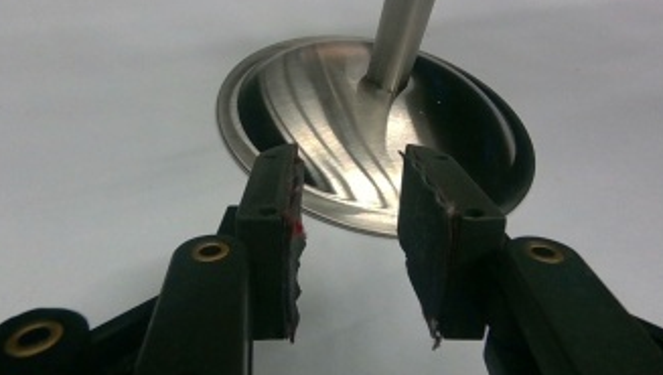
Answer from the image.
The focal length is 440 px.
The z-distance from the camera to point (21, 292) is 122 mm.
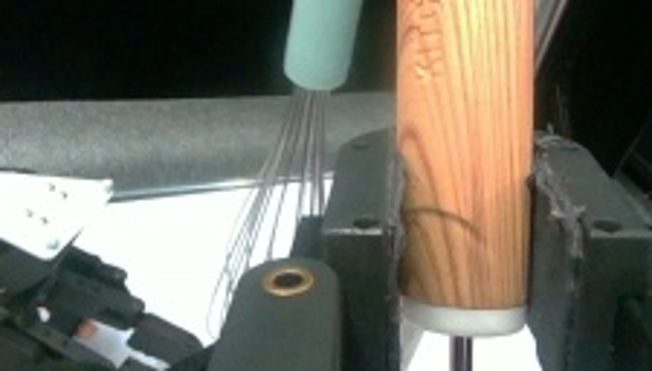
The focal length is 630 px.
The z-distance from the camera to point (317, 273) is 74 mm.
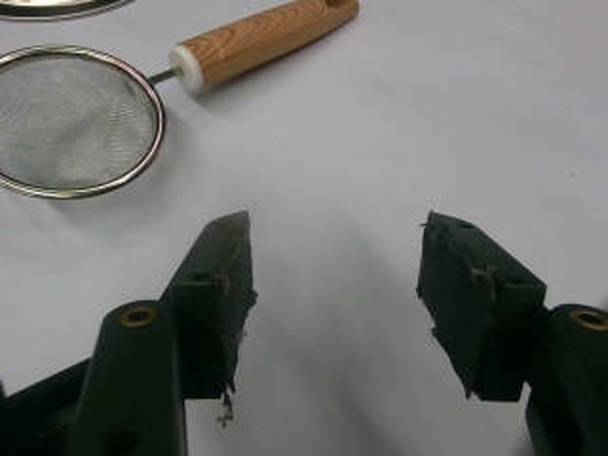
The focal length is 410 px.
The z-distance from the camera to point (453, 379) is 149 mm.
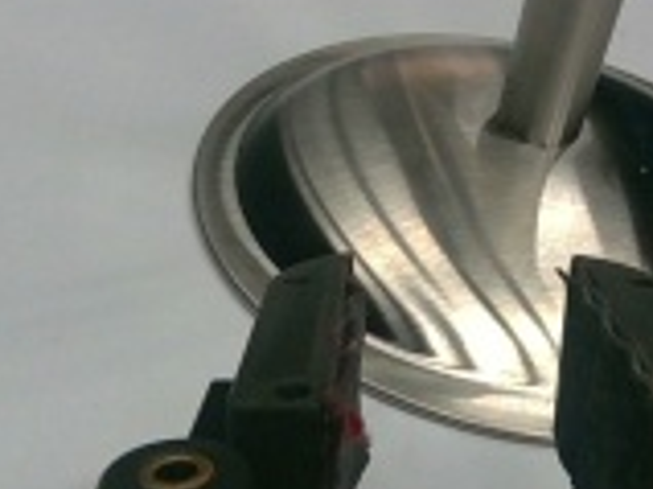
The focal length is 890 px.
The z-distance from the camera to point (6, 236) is 183 mm.
